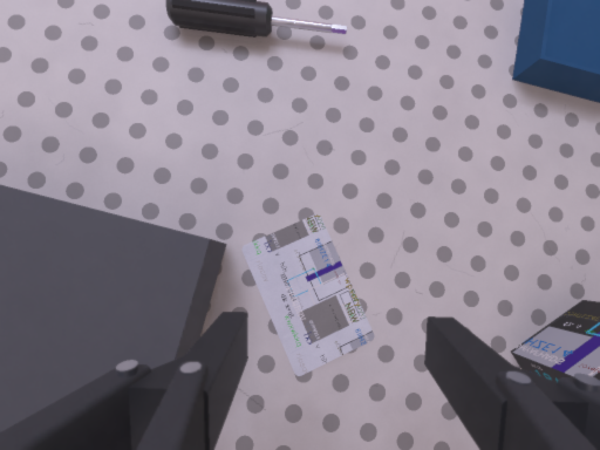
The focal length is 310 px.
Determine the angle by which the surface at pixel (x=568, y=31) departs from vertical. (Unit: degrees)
90
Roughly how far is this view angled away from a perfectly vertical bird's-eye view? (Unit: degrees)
7
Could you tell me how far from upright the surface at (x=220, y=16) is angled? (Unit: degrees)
36
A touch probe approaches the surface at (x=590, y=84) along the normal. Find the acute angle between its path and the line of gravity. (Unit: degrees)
90
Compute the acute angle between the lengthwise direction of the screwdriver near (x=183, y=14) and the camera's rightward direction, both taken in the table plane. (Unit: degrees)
5
